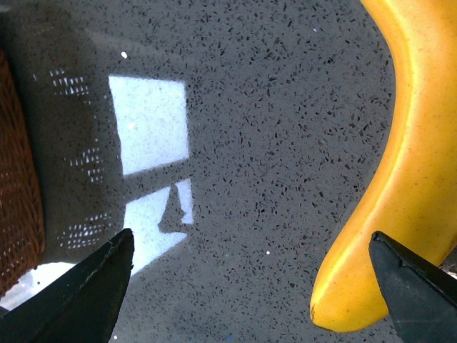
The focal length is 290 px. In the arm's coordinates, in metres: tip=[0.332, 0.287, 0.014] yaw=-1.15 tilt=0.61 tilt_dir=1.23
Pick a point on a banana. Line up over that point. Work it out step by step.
Banana: at (408, 203)
Going straight down, the gripper lands at: (296, 203)
Offset right in the image ≈ 0.050 m
Offset up in the image ≈ 0.012 m
Image right, in the arm's axes = (cos(yaw), sin(yaw)) = (cos(-1.15), sin(-1.15)) = (0.408, -0.913)
Image up, in the arm's axes = (-sin(yaw), cos(yaw)) = (0.913, 0.408)
Move = offset right · image right + offset up · image up = 0.050 · (0.408, -0.913) + 0.012 · (0.913, 0.408) = (0.031, -0.041) m
New position = tip + move = (0.332, 0.287) + (0.031, -0.041) = (0.363, 0.246) m
Length of the move = √(0.031² + (-0.041)²) = 0.051 m
Lined up to begin with (within 0.02 m)? 0.051 ≥ 0.02, so no
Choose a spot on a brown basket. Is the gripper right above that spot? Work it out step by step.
Brown basket: at (21, 210)
Going straight down, the gripper lands at: (296, 203)
Offset right in the image ≈ -0.221 m
Offset up in the image ≈ -0.027 m
Image right, in the arm's axes = (cos(yaw), sin(yaw)) = (cos(-1.15), sin(-1.15)) = (0.408, -0.913)
Image up, in the arm's axes = (-sin(yaw), cos(yaw)) = (0.913, 0.408)
Move = offset right · image right + offset up · image up = -0.221 · (0.408, -0.913) + (-0.027) · (0.913, 0.408) = (-0.115, 0.191) m
New position = tip + move = (0.332, 0.287) + (-0.115, 0.191) = (0.217, 0.478) m
Length of the move = √((-0.115)² + 0.191²) = 0.223 m
Lined up (within 0.02 m)? 0.223 ≥ 0.02, so no
